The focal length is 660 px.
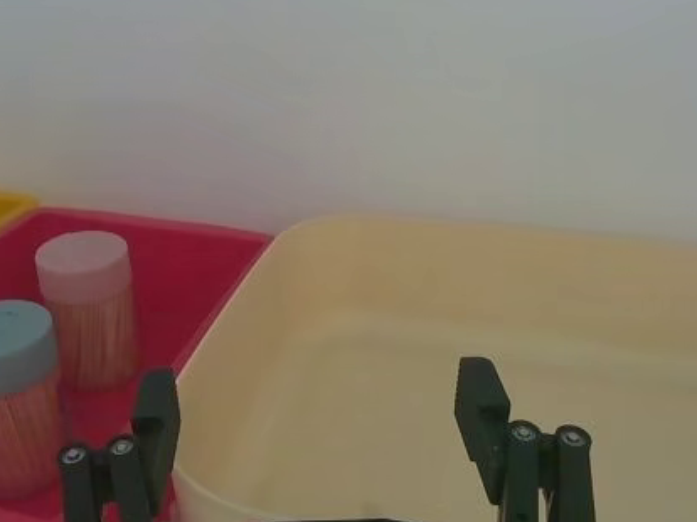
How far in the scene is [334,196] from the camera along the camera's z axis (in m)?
0.438

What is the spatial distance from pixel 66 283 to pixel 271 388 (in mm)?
127

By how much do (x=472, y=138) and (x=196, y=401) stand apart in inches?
8.97

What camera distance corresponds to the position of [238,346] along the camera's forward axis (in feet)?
1.078

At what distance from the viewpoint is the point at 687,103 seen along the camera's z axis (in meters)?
0.366

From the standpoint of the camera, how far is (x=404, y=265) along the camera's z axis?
42.1cm

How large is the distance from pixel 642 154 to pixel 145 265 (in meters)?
0.306

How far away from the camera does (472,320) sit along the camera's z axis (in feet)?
1.405

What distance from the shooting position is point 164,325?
431 millimetres

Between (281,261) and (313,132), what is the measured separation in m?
0.088

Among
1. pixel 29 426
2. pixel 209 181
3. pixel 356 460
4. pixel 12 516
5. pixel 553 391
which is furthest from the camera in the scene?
pixel 209 181

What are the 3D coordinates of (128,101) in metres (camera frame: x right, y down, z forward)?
(-0.148, -0.108, 0.434)

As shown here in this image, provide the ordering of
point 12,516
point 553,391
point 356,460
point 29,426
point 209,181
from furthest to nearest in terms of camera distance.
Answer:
1. point 209,181
2. point 553,391
3. point 356,460
4. point 29,426
5. point 12,516

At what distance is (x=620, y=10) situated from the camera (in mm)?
348

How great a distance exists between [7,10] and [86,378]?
0.253m

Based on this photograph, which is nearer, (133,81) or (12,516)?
(12,516)

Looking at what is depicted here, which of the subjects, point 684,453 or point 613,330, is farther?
point 613,330

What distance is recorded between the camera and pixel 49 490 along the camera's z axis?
0.304 m

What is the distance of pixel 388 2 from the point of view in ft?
1.218

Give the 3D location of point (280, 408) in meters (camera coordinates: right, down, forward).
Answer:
(-0.038, 0.082, 0.368)

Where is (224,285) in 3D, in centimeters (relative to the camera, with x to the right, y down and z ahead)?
(-8.0, 1.6, 41.9)

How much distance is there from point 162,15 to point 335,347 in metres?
0.234

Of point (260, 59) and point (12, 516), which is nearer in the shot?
point (12, 516)
